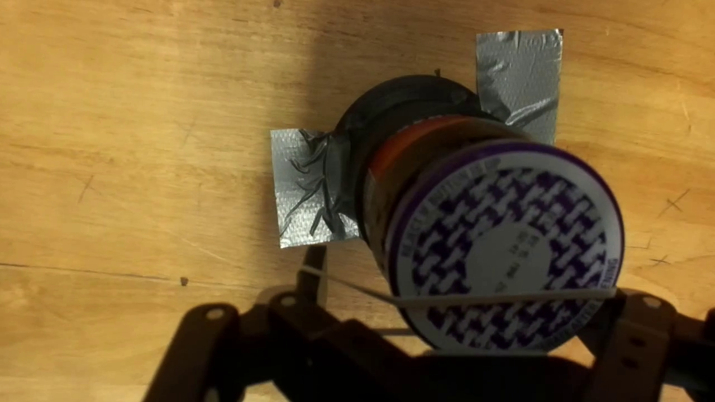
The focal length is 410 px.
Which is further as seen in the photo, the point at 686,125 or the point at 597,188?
the point at 686,125

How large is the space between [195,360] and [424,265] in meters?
0.063

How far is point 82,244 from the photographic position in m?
0.244

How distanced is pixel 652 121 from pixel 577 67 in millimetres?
59

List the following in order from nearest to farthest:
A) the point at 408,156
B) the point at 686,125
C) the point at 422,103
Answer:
the point at 408,156
the point at 422,103
the point at 686,125

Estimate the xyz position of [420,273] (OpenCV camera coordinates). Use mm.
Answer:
(17, 20, 116)

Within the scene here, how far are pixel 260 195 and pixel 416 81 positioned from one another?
0.111 metres

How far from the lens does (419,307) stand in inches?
4.64

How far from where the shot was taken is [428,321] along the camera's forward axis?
119mm

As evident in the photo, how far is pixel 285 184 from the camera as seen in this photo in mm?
240

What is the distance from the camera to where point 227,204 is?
9.54 inches

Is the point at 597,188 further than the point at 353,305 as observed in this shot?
No

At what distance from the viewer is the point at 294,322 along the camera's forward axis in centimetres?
10.5

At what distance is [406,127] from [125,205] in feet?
0.572

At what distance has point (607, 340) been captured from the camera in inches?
3.62

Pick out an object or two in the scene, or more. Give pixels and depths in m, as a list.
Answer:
- jar (497, 223): 0.113 m

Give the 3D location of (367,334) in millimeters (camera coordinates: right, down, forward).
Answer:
(2, 30, 94)

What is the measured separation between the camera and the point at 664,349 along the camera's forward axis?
0.291 feet
